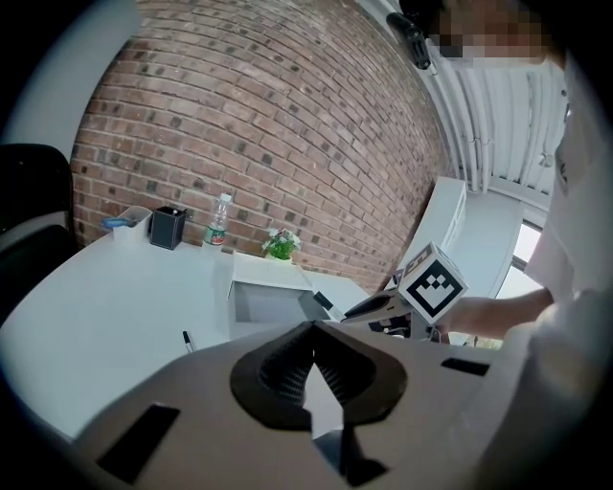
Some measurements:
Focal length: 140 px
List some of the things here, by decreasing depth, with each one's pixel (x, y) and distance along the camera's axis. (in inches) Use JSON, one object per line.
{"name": "potted plant", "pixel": [282, 243], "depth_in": 21.1}
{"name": "clear plastic bottle", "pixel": [214, 240], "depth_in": 16.4}
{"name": "white open box", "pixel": [262, 294], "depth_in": 15.3}

